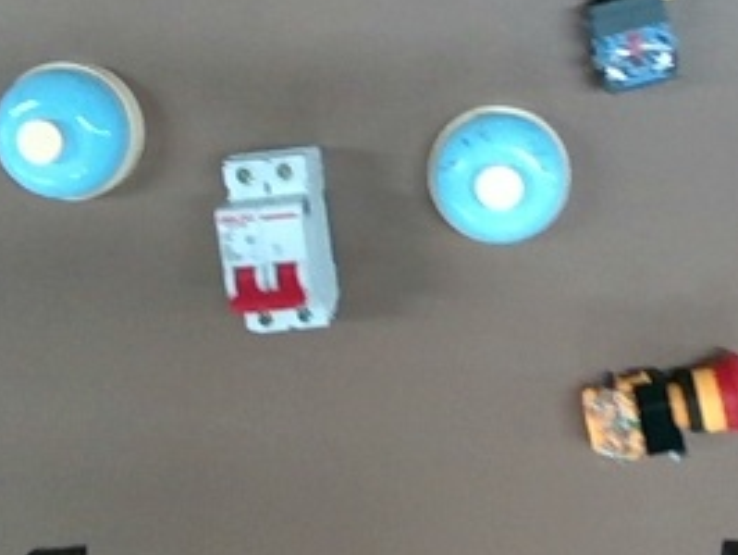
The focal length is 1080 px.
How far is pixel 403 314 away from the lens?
52.0 centimetres

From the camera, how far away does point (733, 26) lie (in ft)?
1.53

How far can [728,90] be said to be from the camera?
0.47 metres

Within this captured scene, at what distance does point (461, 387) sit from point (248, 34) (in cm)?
19.6

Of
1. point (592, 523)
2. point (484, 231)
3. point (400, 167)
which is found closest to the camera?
point (484, 231)

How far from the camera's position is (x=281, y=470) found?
21.56 inches

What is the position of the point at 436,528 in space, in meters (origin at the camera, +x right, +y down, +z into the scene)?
(0.035, 0.124, 0.546)

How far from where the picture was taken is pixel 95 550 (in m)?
0.57

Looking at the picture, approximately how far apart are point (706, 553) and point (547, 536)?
79 mm

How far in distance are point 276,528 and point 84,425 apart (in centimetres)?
10.7

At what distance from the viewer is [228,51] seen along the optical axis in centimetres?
49.7

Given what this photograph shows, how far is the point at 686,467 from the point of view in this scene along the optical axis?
1.714 ft

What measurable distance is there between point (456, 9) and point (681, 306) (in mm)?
175

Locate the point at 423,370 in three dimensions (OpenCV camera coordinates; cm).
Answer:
(2.7, 4.4, 52.6)

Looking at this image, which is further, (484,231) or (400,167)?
(400,167)

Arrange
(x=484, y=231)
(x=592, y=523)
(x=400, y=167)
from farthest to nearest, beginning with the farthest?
(x=592, y=523)
(x=400, y=167)
(x=484, y=231)

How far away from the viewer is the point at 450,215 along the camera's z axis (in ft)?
1.56

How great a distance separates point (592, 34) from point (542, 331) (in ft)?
0.48

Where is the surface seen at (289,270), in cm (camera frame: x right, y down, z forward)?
(-3.2, -0.4, 45.3)

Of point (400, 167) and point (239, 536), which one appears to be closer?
point (400, 167)

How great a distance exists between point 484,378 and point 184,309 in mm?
148

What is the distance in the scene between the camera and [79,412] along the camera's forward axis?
552mm

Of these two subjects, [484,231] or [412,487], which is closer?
[484,231]
